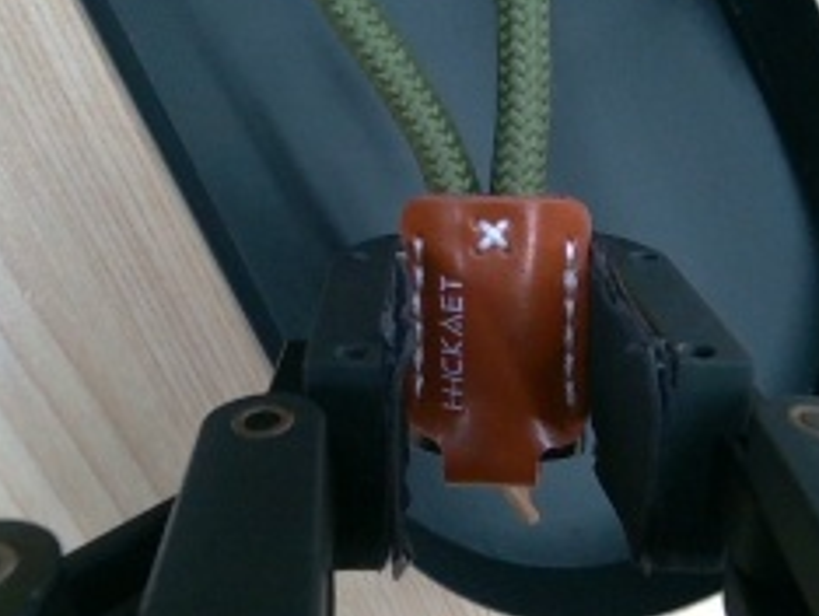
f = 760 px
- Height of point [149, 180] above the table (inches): 0.0
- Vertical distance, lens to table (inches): 7.9
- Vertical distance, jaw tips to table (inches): 3.6
